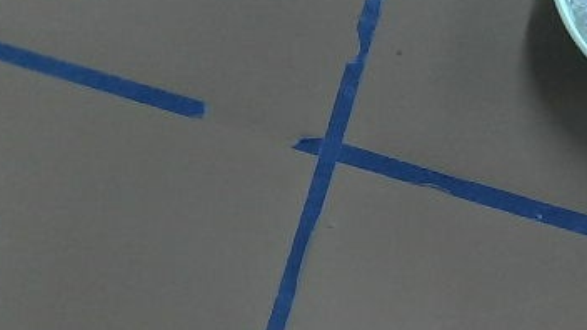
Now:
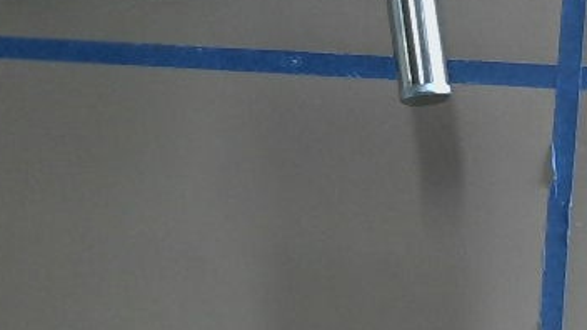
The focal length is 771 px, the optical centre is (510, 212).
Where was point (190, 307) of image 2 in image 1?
out of view
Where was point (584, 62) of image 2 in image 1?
out of view
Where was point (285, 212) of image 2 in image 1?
out of view
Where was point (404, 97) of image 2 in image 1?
out of view
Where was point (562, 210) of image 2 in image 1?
out of view
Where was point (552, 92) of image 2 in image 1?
out of view
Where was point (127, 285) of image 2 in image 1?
out of view
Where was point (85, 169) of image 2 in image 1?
out of view
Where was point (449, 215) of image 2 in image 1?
out of view
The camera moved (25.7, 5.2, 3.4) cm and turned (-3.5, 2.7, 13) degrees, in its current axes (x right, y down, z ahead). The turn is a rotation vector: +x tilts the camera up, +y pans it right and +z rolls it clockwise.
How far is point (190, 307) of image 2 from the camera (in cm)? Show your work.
Match in image 1: out of view, so can't triangulate
Estimated depth ≈ 34.5 cm
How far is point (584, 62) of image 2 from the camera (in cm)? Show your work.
Match in image 1: out of view, so can't triangulate
Estimated depth ≈ 32.6 cm
